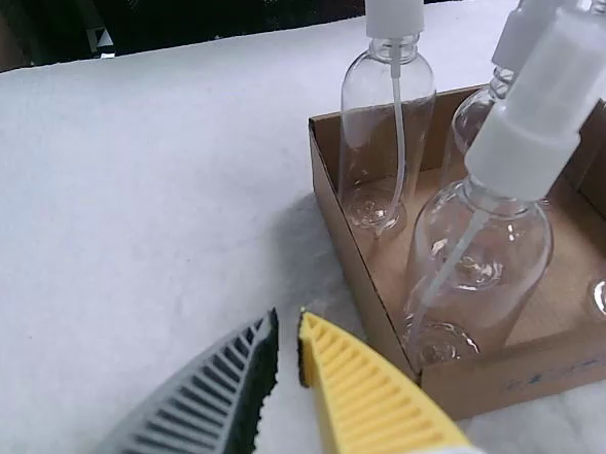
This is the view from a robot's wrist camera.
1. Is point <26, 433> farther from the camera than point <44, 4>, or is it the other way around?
Point <44, 4>.
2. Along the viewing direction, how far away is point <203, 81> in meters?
0.403 meters.
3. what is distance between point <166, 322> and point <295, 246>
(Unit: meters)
0.084 meters.
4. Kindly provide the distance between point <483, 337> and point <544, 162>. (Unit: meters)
0.098 meters.
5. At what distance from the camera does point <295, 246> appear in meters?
0.276 meters.
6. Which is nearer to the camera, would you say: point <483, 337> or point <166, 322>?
Point <483, 337>.
